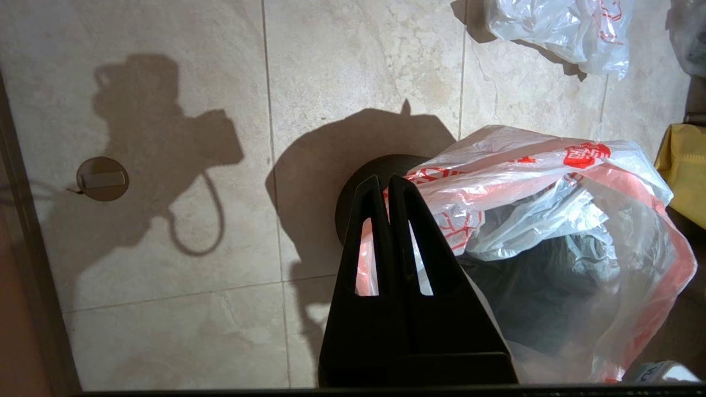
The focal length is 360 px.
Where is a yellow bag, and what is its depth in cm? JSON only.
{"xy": [680, 164], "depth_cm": 68.2}
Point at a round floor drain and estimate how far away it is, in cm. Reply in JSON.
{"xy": [101, 174], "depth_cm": 46.7}
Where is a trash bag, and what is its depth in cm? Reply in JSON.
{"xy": [577, 28], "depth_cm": 52.2}
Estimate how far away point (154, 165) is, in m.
0.481
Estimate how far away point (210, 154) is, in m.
0.497
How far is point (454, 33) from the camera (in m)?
0.549
